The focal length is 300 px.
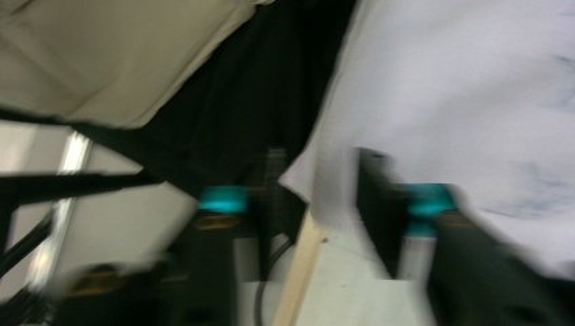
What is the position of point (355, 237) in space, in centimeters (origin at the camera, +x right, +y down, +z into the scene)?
(4.1, 4.4, 17.4)

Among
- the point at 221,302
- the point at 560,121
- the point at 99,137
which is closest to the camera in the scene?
the point at 221,302

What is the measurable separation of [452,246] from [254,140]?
249mm

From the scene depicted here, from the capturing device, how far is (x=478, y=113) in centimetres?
16.1

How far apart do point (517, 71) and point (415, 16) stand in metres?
0.062

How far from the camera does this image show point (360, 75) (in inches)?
7.21

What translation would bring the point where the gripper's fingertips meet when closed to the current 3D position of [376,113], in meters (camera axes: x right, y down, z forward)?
(0.044, -0.036, 0.064)

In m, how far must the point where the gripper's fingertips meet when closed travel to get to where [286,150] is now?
0.185

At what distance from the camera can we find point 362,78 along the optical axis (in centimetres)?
18.2

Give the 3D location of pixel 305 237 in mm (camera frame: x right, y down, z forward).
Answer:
(12, 47, 185)

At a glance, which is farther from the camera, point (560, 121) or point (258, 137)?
point (258, 137)

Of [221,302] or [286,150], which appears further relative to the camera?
[286,150]

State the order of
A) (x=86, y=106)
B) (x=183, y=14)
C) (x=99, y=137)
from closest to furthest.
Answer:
(x=183, y=14) < (x=86, y=106) < (x=99, y=137)

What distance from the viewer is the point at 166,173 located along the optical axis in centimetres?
41.3

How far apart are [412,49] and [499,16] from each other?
0.153 feet

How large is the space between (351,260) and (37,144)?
1.082m

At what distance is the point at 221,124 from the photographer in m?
0.306

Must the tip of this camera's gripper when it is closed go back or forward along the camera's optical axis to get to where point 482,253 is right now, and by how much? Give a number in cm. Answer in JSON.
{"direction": "back", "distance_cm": 5.3}

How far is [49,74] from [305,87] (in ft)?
0.842

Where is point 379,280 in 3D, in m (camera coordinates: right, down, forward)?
(0.053, 0.067, 0.168)

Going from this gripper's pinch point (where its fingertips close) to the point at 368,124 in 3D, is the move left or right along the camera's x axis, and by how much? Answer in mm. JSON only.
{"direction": "right", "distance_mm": 40}

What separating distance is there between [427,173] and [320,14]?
0.219 m

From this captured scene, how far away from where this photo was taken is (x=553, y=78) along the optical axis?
0.152 m

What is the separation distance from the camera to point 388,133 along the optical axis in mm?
173

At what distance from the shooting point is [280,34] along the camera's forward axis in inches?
12.45

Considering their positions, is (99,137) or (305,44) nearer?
(305,44)

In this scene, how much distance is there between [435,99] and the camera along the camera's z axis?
16.7 cm
